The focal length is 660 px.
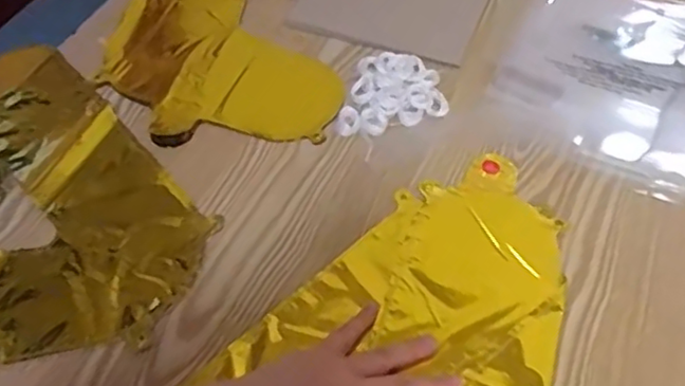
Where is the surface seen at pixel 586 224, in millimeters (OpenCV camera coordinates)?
(200, 25, 550)

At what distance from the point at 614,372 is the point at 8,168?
0.53 m

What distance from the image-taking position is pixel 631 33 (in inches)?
27.04

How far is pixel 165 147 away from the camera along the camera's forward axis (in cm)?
61.2

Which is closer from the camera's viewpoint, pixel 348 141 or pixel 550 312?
pixel 550 312

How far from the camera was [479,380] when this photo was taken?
478mm

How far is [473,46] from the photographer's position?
26.68 inches

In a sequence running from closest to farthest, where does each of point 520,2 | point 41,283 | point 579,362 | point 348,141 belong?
point 579,362 < point 41,283 < point 348,141 < point 520,2

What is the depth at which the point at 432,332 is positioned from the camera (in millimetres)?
500

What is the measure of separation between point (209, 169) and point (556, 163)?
0.31 meters

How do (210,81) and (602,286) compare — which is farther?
(210,81)

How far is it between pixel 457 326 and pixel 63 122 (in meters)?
0.41

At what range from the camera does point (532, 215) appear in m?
0.56

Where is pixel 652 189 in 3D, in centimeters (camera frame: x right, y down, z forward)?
(26.5, -0.4, 56.8)

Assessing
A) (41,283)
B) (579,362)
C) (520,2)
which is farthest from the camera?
(520,2)

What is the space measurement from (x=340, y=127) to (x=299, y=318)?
0.623 ft

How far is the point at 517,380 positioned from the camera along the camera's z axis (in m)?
0.47

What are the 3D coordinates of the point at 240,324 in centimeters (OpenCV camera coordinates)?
(-7.7, 9.7, 50.9)

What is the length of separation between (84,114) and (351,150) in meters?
0.26

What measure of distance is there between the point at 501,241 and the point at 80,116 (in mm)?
408

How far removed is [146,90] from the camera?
2.134ft

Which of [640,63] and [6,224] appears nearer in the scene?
[6,224]

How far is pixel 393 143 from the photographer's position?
1.980 feet
